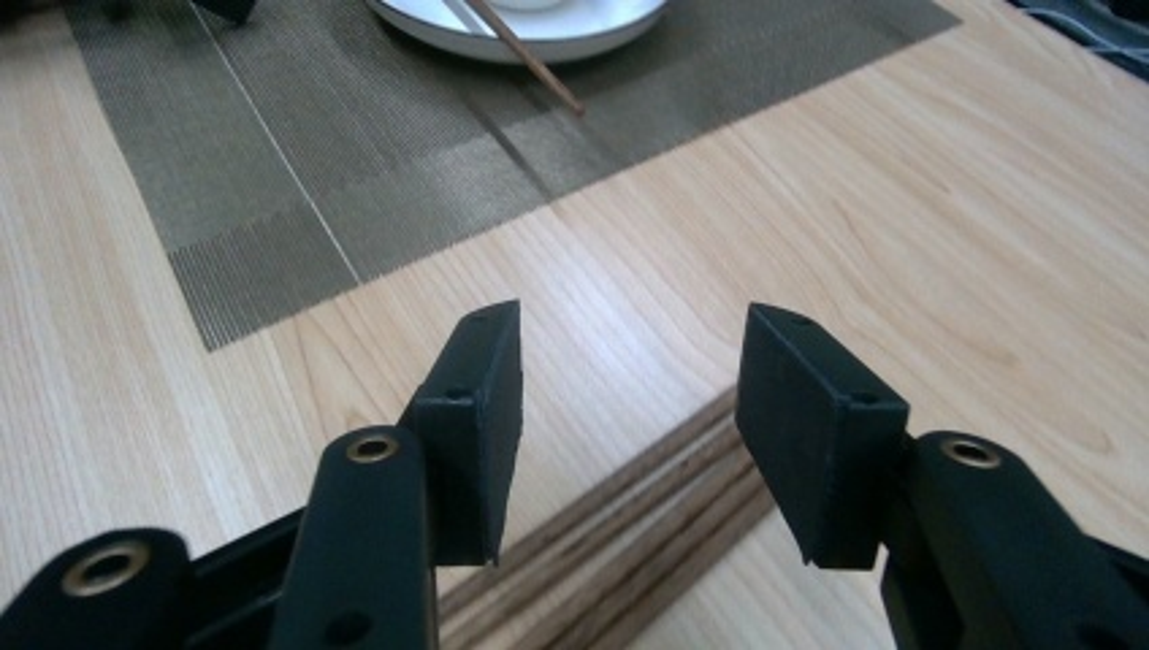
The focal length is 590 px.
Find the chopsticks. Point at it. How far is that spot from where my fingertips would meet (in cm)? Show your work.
Where the fingertips would meet: at (620, 358), depth: about 11.2 cm
Chopsticks: at (638, 529), depth: about 18.2 cm
Ahead = object depth - fingertip depth = 18.2 - 11.2 = 7.0 cm
Right of the fingertips: about 1.1 cm
Down from the fingertips: about 5.7 cm
Straight-line distance = sqrt(ahead^2 + right^2 + down^2) = sqrt(7.0^2 + 1.1^2 + 5.7^2) = 9.1 cm
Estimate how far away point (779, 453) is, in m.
0.089
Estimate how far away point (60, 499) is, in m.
0.174
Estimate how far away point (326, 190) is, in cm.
24.6
